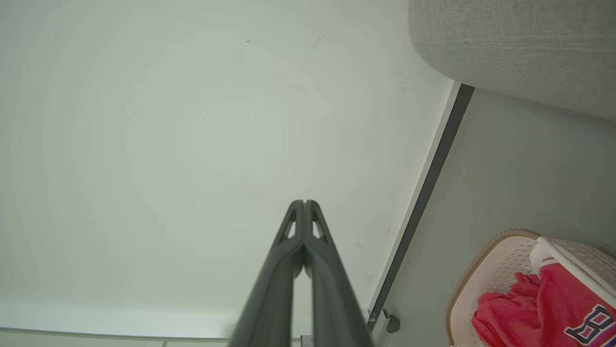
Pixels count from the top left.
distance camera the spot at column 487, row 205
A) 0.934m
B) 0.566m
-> B
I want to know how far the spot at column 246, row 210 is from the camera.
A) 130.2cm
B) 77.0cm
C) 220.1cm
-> B
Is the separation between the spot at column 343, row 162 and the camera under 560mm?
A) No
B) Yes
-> A
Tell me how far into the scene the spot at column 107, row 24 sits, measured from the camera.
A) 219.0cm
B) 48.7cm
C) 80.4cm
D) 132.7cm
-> B
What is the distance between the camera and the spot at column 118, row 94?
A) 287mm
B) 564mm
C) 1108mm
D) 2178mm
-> B
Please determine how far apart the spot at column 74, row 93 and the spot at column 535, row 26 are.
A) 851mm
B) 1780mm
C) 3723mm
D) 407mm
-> A
